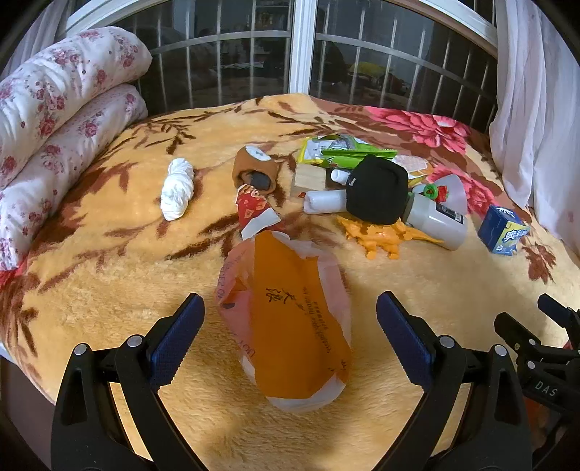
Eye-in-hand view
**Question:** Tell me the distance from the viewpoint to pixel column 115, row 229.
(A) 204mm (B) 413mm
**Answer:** A

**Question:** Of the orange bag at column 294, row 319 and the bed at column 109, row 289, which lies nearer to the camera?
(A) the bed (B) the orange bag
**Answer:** B

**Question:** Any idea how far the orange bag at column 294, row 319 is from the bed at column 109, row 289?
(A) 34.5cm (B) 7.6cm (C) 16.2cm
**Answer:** C

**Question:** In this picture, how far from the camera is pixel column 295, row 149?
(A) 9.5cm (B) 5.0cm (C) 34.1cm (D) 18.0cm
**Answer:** C

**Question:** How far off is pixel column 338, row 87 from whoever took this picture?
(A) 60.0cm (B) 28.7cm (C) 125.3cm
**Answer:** A

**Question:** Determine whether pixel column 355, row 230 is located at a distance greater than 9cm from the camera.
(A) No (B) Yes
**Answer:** B

